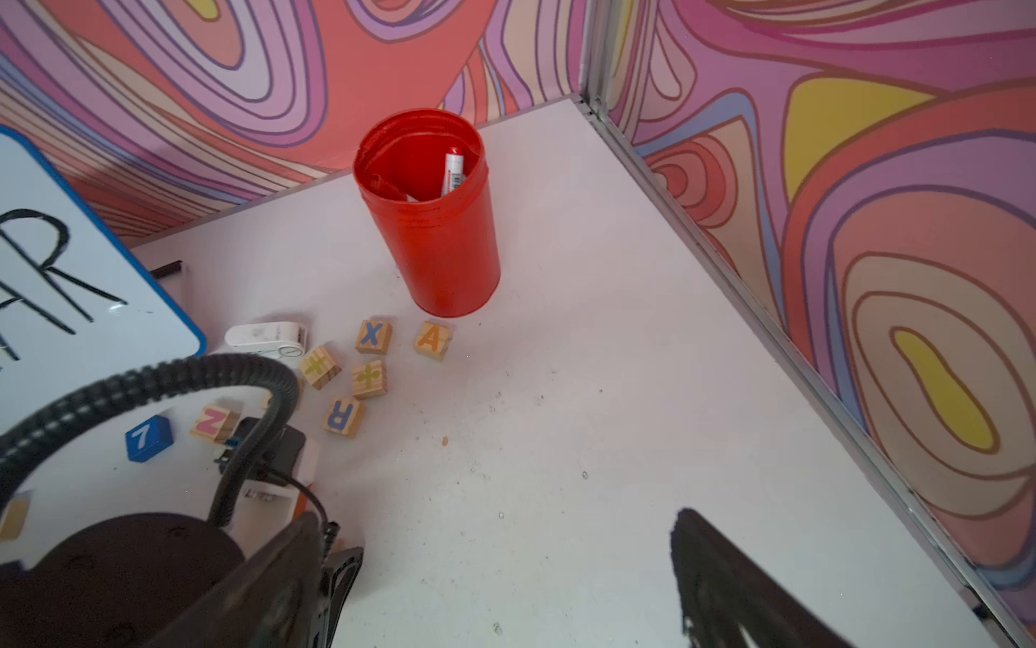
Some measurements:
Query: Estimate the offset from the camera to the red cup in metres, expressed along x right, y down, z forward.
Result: [-0.051, -0.068, 0.292]
